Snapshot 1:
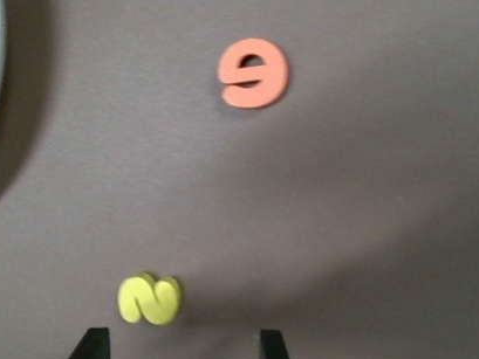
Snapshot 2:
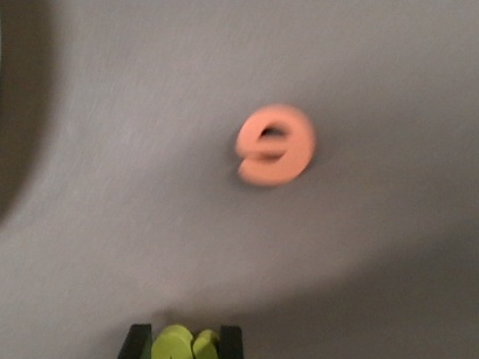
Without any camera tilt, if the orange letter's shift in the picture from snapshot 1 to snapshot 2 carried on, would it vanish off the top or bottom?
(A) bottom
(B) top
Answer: A
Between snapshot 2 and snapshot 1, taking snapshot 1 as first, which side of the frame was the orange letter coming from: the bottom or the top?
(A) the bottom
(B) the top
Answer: B
